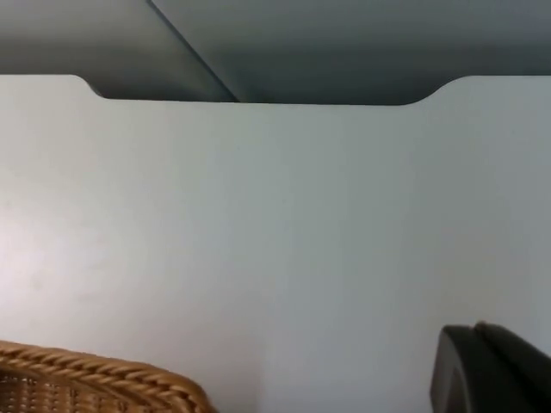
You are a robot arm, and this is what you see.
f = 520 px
Weighing the spot at pixel (24, 18) against the worktop at (275, 216) for camera distance, the nearer is the worktop at (275, 216).
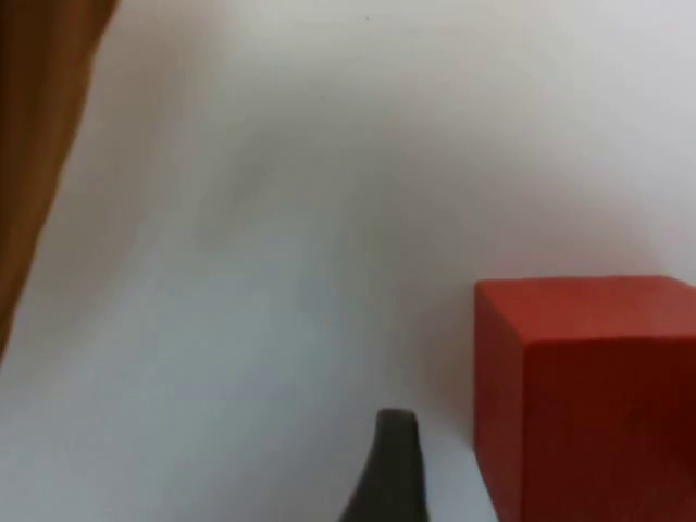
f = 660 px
Weighing the cube at (592, 402) against the spot at pixel (259, 273) for camera distance, the nearer is the cube at (592, 402).
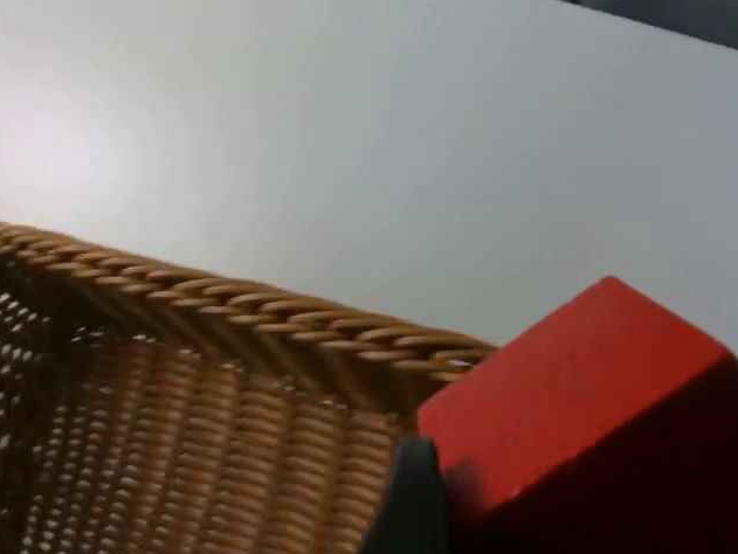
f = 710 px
Weighing the red cube at (581, 407) against the spot at pixel (67, 20) for camera distance, the nearer is the red cube at (581, 407).
